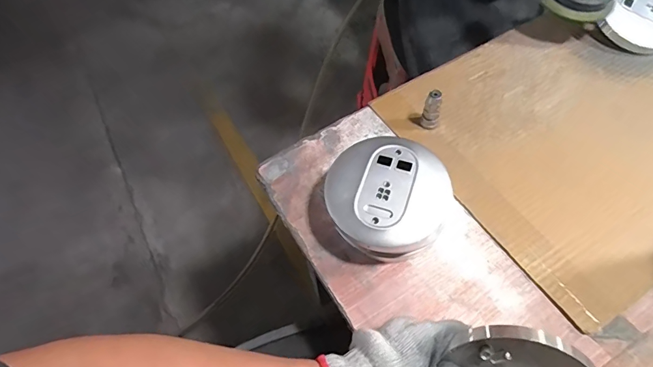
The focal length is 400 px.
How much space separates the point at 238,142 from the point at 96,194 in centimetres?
48.1

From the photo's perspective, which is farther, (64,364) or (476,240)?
(476,240)

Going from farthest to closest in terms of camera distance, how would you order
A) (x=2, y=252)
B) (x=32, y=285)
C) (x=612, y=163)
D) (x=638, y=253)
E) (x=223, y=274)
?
(x=2, y=252) > (x=32, y=285) > (x=223, y=274) > (x=612, y=163) > (x=638, y=253)

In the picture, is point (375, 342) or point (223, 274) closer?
point (375, 342)

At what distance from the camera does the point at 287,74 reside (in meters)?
1.528

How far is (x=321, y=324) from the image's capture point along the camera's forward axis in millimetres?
539

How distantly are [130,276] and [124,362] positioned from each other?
37.22 inches

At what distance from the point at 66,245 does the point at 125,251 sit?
1.140ft

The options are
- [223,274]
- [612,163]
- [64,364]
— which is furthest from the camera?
[223,274]

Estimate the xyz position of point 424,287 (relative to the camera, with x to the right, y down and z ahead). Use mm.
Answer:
(107, 113, 431)

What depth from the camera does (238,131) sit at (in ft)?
4.264

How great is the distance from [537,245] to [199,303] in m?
0.889

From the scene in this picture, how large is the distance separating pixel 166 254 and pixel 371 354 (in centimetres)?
96.3

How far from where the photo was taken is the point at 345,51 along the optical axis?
4.868 ft

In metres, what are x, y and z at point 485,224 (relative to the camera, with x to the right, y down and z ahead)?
(0.185, 0.048, 0.461)

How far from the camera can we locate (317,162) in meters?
0.520

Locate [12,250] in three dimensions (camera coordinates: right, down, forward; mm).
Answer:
(-1052, 226, 1323)

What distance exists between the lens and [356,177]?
0.436 m

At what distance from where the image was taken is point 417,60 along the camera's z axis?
0.761m

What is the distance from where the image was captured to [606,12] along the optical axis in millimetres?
571

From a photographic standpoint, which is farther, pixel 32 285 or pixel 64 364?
pixel 32 285

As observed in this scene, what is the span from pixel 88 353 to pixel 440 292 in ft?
1.095

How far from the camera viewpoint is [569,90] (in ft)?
1.827
